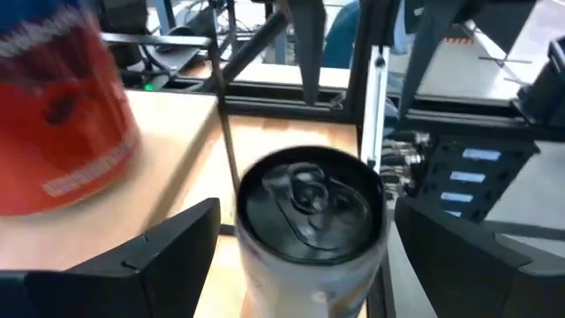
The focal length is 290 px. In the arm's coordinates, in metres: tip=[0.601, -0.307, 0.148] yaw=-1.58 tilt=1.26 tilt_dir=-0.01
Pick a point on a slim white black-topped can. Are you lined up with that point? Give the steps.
Slim white black-topped can: at (309, 221)
Spot straight below the gripper: (310, 211)
Offset right in the image ~ -0.002 m
Offset up in the image ~ -0.012 m
Image right, in the arm's axes = (cos(yaw), sin(yaw)) = (cos(-1.58), sin(-1.58)) = (-0.009, -1.000)
Image up, in the arm's axes = (-sin(yaw), cos(yaw)) = (1.000, -0.009)
Move = offset right * image right + offset up * image up = -0.002 * (-0.009, -1.000) + (-0.012) * (1.000, -0.009) = (-0.012, 0.002) m
Goal = tip + move = (0.601, -0.307) + (-0.012, 0.002) = (0.589, -0.305) m
Distance to move = sqrt((-0.012)**2 + 0.002**2) = 0.012 m
Lined up (within 0.02 m)? 0.012 < 0.02, so yes
